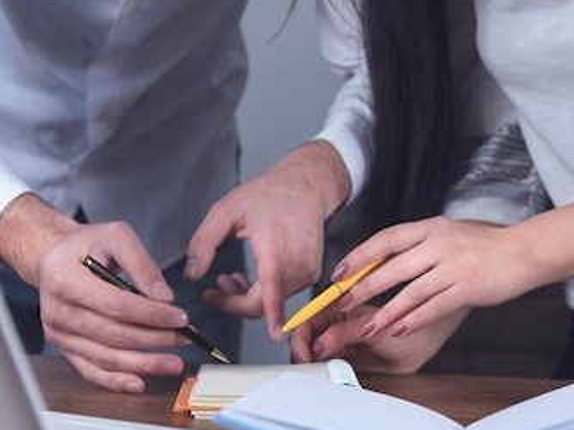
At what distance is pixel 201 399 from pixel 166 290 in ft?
0.43

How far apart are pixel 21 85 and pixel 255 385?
2.43ft

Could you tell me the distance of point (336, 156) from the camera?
1.39 meters

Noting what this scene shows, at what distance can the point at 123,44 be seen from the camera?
1564 mm

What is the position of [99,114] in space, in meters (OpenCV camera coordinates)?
(-0.24, -0.13, 1.64)

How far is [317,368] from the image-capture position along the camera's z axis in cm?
114

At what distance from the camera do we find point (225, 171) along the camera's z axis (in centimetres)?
187

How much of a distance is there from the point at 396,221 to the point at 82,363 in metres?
0.44

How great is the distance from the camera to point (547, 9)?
1280 mm

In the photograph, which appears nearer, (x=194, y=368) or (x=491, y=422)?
(x=491, y=422)

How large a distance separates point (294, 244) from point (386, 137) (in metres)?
0.25

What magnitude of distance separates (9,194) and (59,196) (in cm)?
44

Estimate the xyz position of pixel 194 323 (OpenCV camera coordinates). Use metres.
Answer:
(-0.13, 0.15, 1.73)

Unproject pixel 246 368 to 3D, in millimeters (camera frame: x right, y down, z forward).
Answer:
(-37, 140, 1149)

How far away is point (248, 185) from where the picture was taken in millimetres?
1277

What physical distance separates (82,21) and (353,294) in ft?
2.11

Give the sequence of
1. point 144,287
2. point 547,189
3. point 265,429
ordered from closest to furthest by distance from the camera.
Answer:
point 265,429
point 144,287
point 547,189

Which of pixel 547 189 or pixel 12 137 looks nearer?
pixel 547 189

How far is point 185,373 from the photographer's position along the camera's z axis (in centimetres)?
122

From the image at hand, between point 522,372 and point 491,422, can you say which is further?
point 522,372

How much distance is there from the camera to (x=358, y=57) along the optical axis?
1515 millimetres

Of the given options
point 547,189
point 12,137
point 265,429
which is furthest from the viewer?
point 12,137

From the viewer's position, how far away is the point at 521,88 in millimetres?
1329
